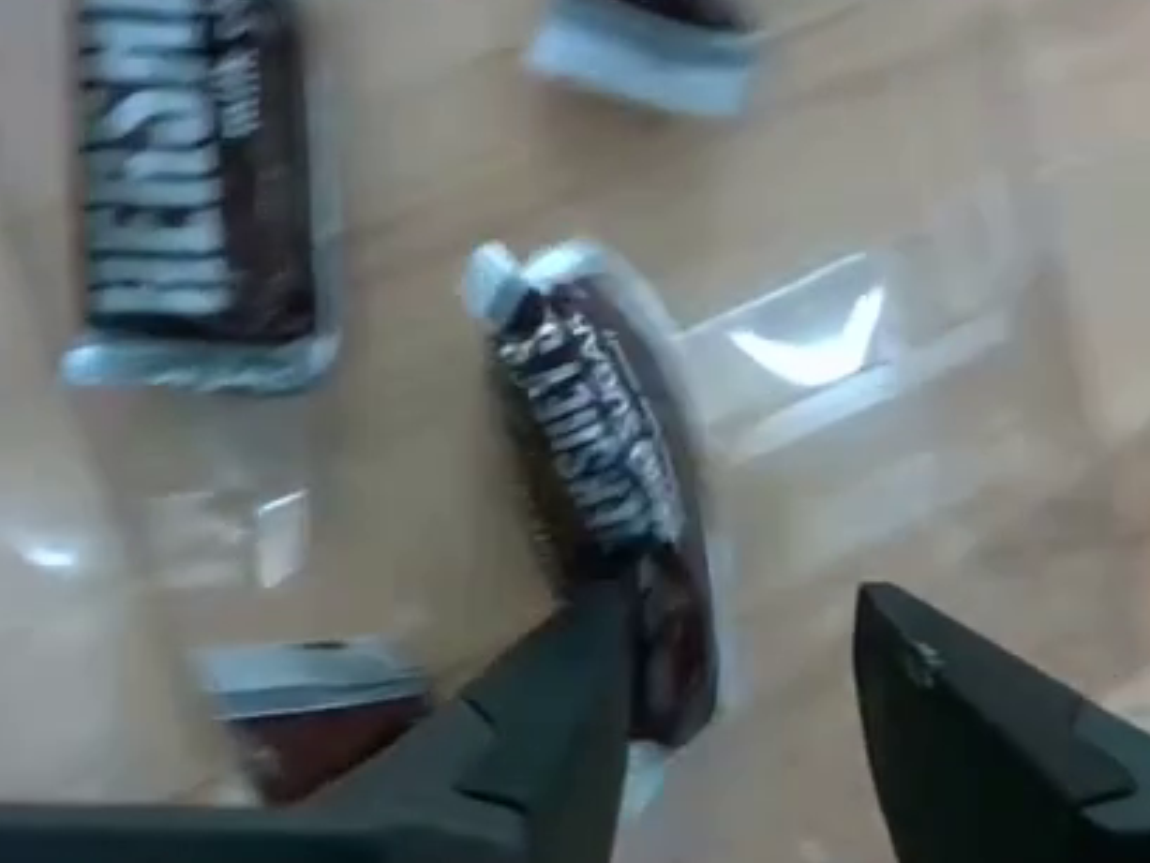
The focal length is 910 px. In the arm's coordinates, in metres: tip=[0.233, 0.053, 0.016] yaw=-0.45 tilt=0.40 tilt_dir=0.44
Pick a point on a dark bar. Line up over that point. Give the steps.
Dark bar: pixel (603, 470)
Going straight down, the gripper lands at: (734, 618)
Error right in the picture ≈ -0.017 m
Error up in the picture ≈ 0.019 m
Picture right, in the arm's axes = (cos(yaw), sin(yaw)) = (cos(-0.45), sin(-0.45)) = (0.900, -0.435)
Picture up, in the arm's axes = (-sin(yaw), cos(yaw)) = (0.435, 0.900)
Move = error right × picture right + error up × picture up = -0.017 × (0.900, -0.435) + 0.019 × (0.435, 0.900) = (-0.007, 0.024) m
New position = tip + move = (0.233, 0.053) + (-0.007, 0.024) = (0.226, 0.077) m
Length of the move = √((-0.007)² + 0.024²) = 0.025 m
Already lined up (within 0.02 m)? 0.025 ≥ 0.02, so no
